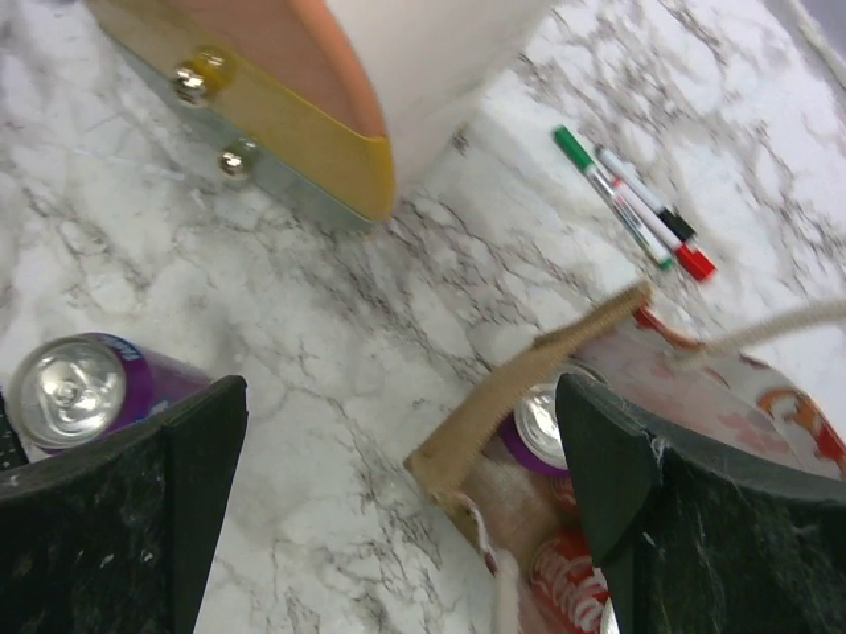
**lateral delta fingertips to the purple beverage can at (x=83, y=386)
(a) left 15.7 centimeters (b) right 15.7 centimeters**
(a) left 15.7 centimeters

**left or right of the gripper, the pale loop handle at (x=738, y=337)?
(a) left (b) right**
(b) right

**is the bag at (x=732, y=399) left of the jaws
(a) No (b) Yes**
(a) No

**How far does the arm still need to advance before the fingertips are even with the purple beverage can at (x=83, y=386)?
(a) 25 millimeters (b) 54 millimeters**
(b) 54 millimeters

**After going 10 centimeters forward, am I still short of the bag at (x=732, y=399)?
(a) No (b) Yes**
(a) No

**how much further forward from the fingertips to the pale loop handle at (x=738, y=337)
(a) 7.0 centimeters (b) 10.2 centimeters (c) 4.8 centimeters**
(c) 4.8 centimeters

